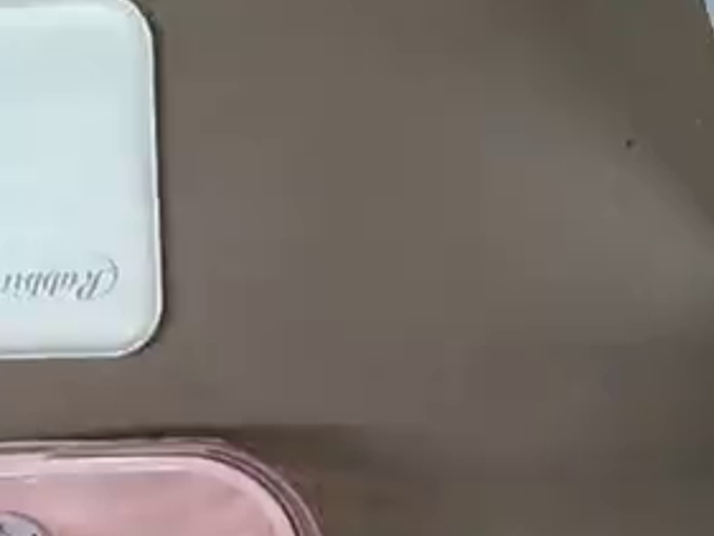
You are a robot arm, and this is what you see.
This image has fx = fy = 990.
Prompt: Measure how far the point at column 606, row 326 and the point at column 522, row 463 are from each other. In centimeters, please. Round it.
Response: 10 cm

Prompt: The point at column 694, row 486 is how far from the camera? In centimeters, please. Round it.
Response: 64 cm

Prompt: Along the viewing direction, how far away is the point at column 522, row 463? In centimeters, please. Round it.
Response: 64 cm

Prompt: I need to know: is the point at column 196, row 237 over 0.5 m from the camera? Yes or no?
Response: Yes

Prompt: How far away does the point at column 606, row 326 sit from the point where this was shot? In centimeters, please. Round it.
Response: 64 cm

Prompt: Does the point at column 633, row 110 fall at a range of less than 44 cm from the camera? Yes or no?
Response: No

